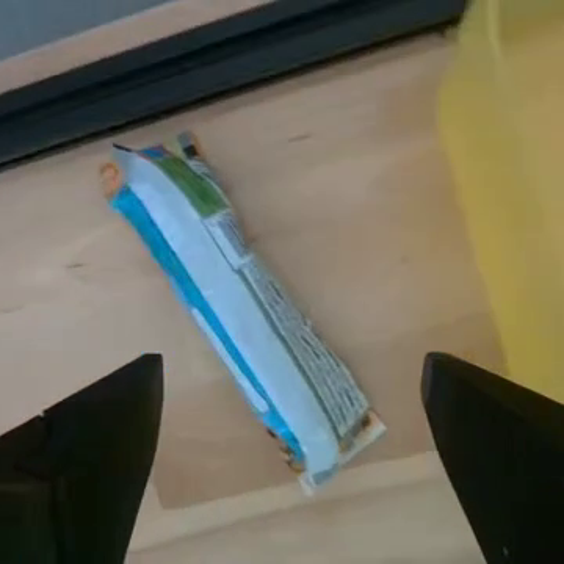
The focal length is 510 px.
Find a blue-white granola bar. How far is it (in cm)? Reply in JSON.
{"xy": [234, 320], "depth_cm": 16.7}
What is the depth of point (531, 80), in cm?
17.2
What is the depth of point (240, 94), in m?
0.180
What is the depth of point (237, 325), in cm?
16.7
